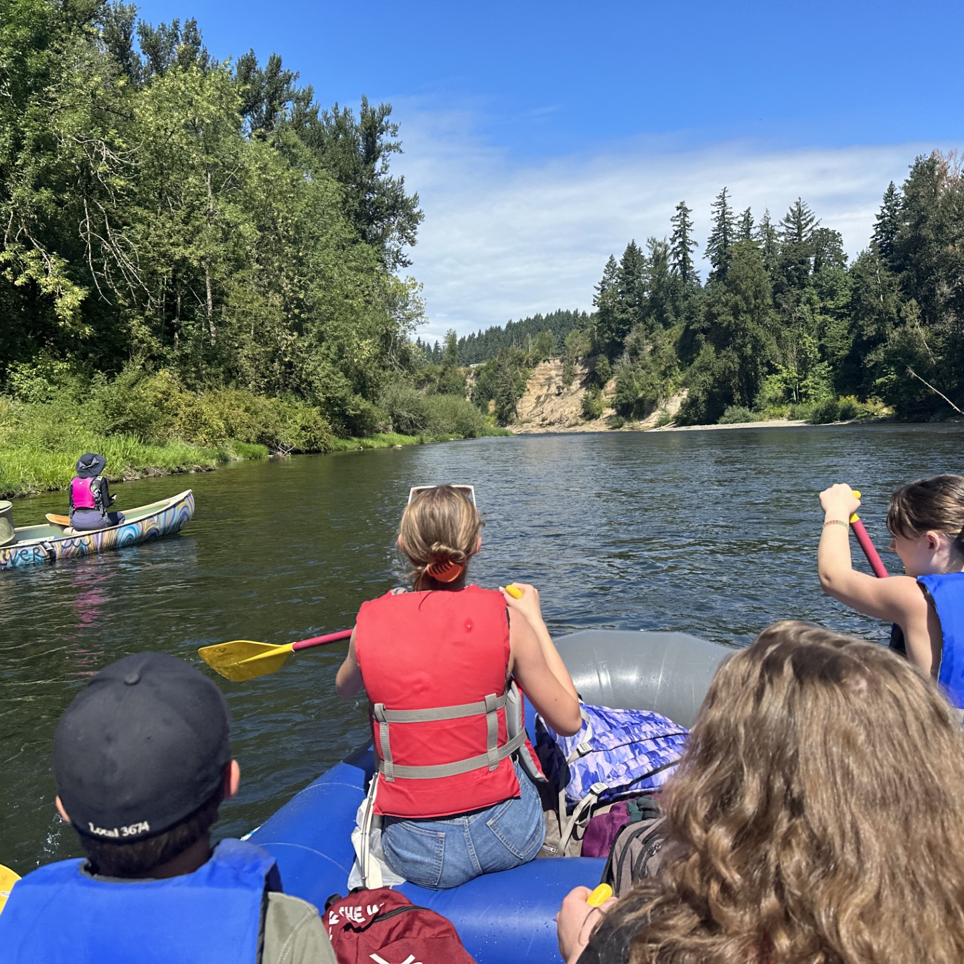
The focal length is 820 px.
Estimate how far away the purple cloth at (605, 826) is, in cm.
265.0
